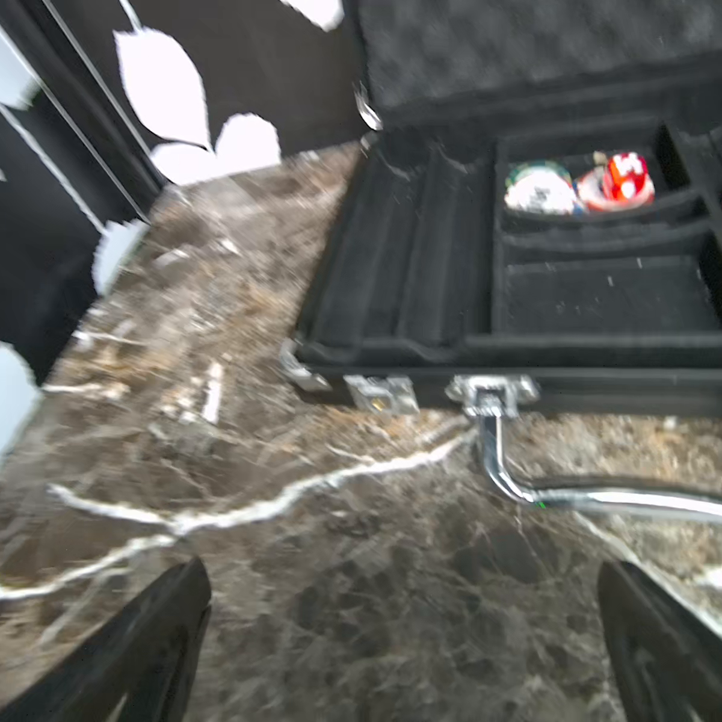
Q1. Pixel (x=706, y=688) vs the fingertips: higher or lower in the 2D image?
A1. lower

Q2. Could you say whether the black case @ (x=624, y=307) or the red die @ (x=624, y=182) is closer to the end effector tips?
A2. black case

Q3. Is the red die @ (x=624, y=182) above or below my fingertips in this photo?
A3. above

